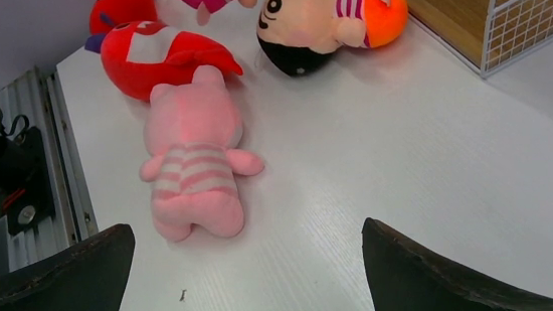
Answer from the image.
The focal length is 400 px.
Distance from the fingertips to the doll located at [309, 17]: 342 millimetres.
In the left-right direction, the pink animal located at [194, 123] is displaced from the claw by 63 millimetres to the left.
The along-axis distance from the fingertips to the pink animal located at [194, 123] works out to 233 millimetres.
